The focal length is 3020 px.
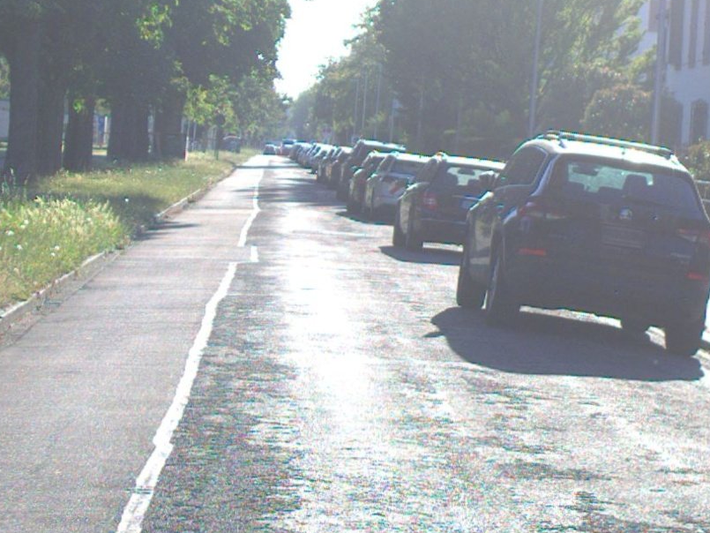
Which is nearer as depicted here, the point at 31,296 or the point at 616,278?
the point at 616,278

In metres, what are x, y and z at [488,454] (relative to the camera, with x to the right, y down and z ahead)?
(0.69, 0.97, 15.73)

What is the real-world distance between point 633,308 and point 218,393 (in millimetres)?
6724

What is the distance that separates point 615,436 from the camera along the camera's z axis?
1730cm

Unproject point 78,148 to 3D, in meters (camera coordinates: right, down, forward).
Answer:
(-6.58, -2.78, 71.86)

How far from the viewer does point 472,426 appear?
17.2 m

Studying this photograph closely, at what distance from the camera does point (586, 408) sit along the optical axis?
18992 millimetres

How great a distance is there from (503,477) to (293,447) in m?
1.59

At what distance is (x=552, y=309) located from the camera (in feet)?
83.5

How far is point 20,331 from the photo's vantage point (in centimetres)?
2371

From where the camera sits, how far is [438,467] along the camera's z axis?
49.2ft

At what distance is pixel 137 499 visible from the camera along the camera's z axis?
13250 mm

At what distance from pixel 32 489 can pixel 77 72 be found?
2128 inches

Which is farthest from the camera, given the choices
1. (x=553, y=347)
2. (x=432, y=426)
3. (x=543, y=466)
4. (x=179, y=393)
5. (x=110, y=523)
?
(x=553, y=347)

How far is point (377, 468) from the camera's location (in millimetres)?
14956

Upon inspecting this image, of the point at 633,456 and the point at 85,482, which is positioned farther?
the point at 633,456

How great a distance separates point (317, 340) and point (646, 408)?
518 cm

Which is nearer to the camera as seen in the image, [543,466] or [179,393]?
[543,466]

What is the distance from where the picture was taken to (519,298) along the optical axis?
2547 cm

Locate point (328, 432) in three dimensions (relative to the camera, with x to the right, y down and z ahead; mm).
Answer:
(-148, 914, 16788)

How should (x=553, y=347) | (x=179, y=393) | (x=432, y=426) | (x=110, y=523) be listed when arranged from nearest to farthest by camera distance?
1. (x=110, y=523)
2. (x=432, y=426)
3. (x=179, y=393)
4. (x=553, y=347)

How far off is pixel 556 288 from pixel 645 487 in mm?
10366

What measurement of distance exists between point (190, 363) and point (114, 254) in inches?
577
